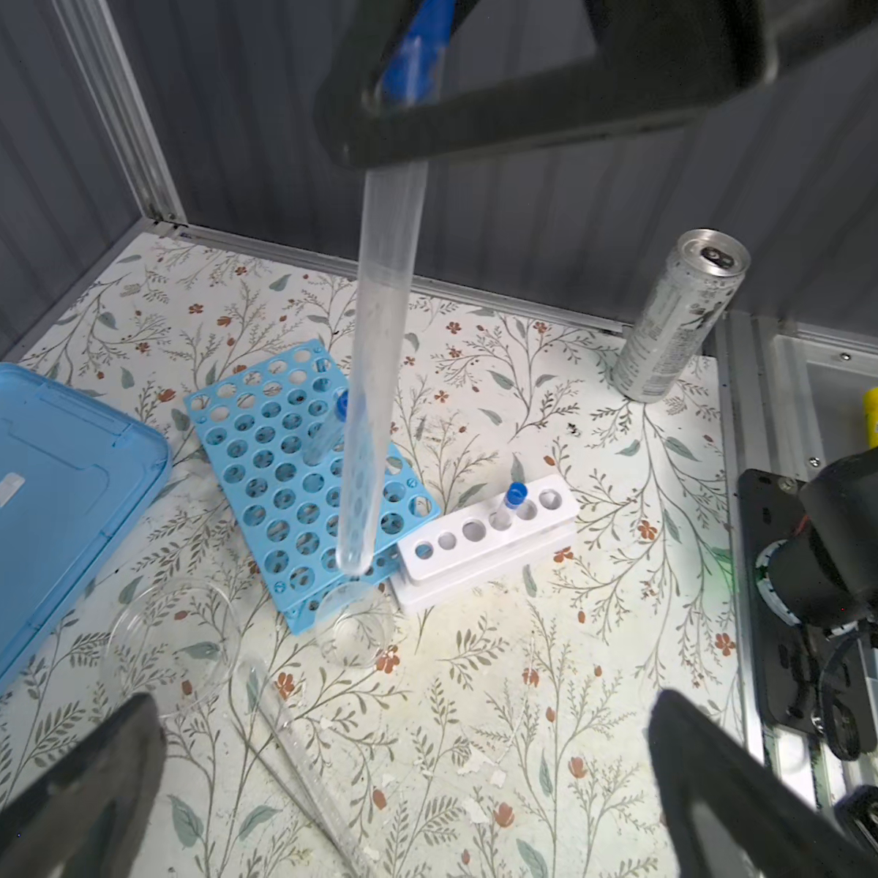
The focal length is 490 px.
> If this photo were rotated 90 degrees counterclockwise, would the blue many-holed rack at (x=262, y=425) end up nearer the top or bottom?
bottom
> After a left-right mirror of this image, would the part of the blue many-holed rack at (x=262, y=425) sit in the left or right half?
right
